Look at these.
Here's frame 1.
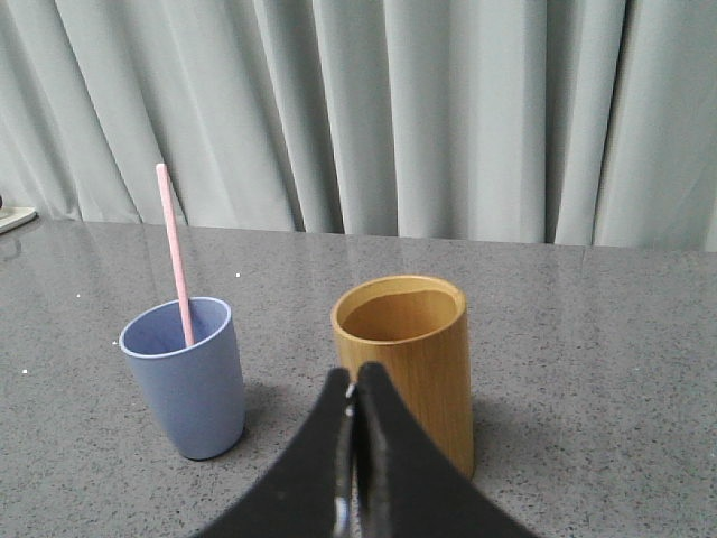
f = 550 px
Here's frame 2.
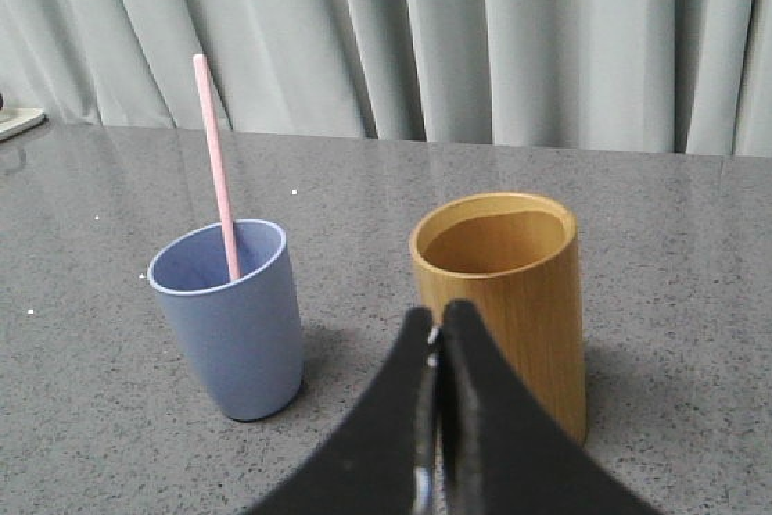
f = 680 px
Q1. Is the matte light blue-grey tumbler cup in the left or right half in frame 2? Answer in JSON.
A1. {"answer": "left"}

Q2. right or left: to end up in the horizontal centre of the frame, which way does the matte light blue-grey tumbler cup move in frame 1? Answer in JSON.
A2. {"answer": "right"}

